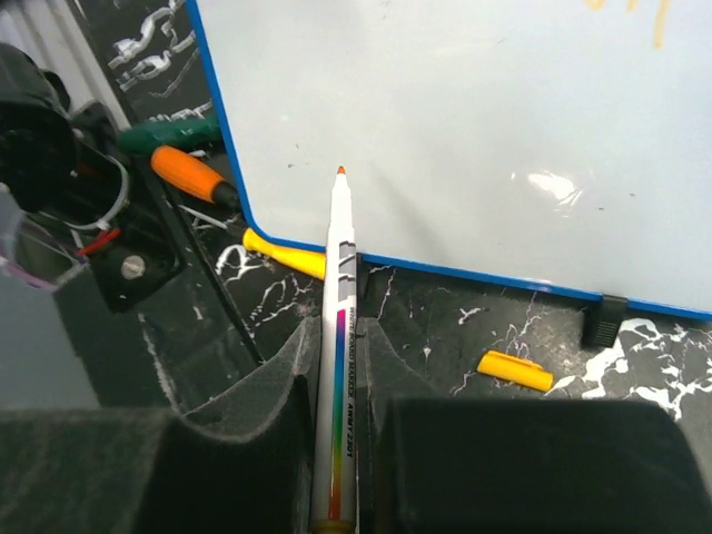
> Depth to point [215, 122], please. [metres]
Looks like 0.383 m.
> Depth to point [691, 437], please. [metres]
Looks like 0.254 m.
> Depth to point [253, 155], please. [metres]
Looks like 0.288 m.
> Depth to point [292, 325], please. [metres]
Looks like 0.334 m.
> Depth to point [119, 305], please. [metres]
Looks like 0.377 m.
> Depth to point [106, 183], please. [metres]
Looks like 0.373 m.
